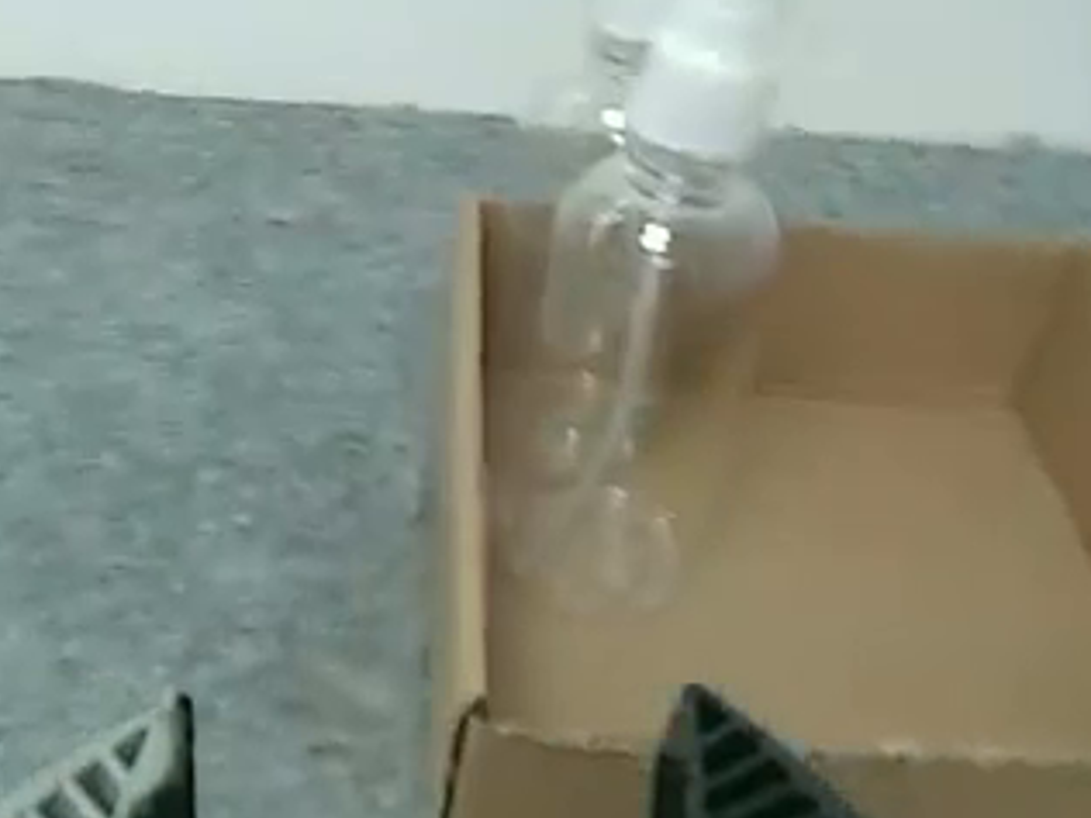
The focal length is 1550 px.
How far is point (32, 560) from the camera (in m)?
0.329
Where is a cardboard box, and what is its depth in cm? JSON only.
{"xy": [1002, 574], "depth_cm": 34.2}
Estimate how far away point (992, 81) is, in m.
0.490
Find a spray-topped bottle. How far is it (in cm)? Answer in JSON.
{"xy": [664, 236], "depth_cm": 28.8}
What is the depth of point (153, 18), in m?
0.485
